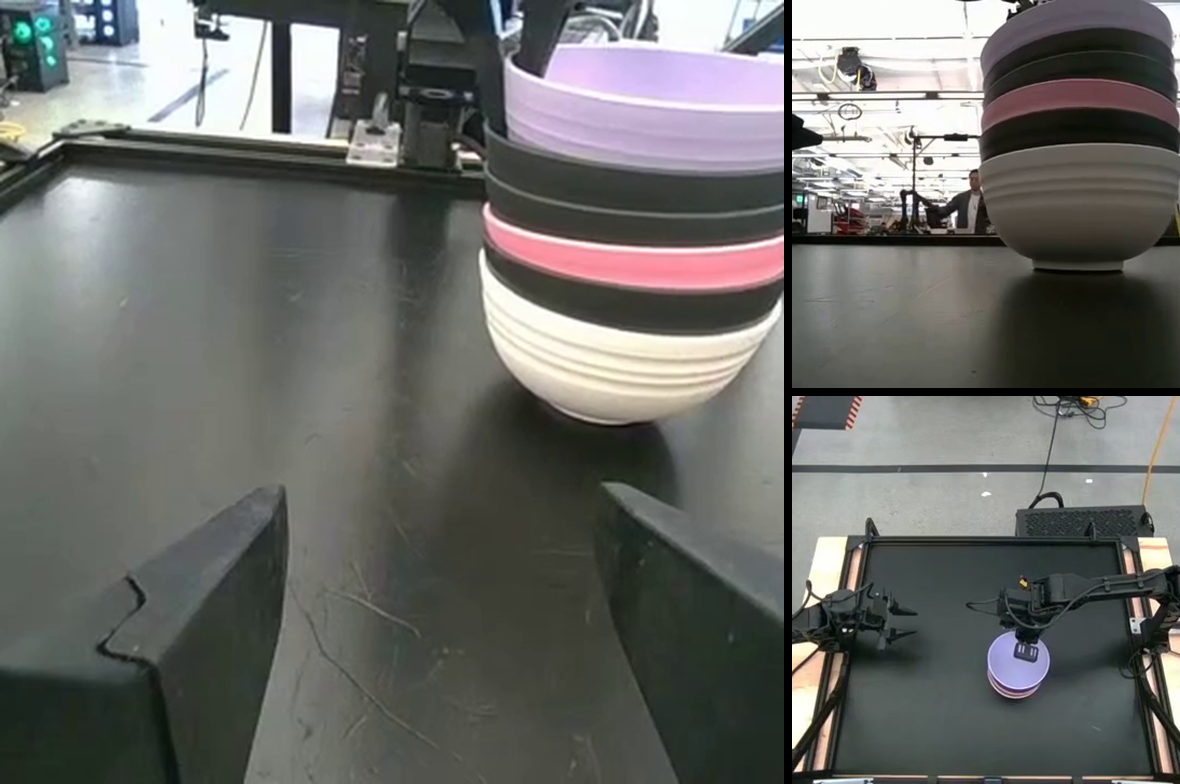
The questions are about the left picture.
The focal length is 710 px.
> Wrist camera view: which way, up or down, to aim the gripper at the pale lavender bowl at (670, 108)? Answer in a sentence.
Pointing the TCP at the pale lavender bowl at (670, 108) means moving it in the image up.
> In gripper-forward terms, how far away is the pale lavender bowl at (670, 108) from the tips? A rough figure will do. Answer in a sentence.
Along the tool axis, the pale lavender bowl at (670, 108) sits beyond the tool tip by 0.16 m.
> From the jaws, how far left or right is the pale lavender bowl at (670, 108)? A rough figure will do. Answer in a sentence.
The arm's lateral step to align the jaws with the pale lavender bowl at (670, 108) is 0.09 m to the right.
